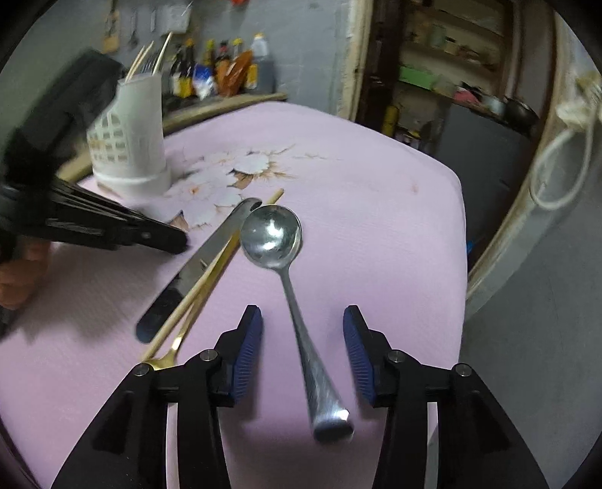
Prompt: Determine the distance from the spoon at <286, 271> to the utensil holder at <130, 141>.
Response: Roughly 19.5 cm

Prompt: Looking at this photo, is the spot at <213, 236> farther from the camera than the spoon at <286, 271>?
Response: Yes

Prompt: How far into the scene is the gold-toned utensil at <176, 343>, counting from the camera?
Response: Roughly 10.9 cm

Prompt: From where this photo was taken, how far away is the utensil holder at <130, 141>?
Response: Roughly 16.6 cm

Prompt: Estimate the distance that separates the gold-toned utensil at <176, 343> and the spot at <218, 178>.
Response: Roughly 17.8 cm

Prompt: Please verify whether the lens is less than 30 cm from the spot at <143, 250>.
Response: Yes

